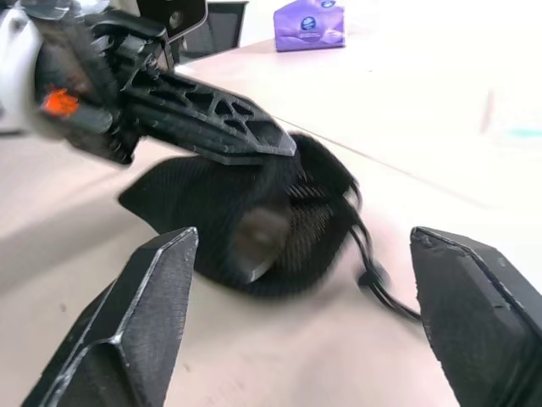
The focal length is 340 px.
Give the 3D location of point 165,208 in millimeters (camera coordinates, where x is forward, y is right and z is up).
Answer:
(174, -53, -2)

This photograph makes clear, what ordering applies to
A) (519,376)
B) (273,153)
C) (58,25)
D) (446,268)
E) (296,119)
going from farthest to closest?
1. (296,119)
2. (273,153)
3. (58,25)
4. (446,268)
5. (519,376)

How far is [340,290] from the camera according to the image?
171 mm

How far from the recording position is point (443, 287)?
0.263 feet

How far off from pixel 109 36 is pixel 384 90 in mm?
318

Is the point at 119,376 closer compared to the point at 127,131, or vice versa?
the point at 119,376

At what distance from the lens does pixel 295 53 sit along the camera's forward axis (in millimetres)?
553

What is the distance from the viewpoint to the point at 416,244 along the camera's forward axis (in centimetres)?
9.7

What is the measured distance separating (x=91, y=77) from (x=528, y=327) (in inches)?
5.82

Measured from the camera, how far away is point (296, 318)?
6.40 inches

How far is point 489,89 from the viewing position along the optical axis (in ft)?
1.121

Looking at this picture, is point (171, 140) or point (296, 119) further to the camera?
point (296, 119)

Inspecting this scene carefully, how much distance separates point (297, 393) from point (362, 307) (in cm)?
5.1

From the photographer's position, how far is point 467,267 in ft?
0.234

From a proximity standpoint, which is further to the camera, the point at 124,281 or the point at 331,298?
the point at 331,298

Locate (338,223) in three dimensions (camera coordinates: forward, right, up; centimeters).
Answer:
(17.3, 3.6, -1.0)

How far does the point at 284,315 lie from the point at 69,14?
0.149 meters

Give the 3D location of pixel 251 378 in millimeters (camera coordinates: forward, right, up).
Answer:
(143, -7, -75)

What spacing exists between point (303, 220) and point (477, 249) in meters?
0.104

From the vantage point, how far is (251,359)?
150 mm

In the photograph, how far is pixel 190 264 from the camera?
9.6cm

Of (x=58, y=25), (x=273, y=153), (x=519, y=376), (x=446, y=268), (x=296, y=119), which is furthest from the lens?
(x=296, y=119)

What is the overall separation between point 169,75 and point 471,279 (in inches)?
5.05
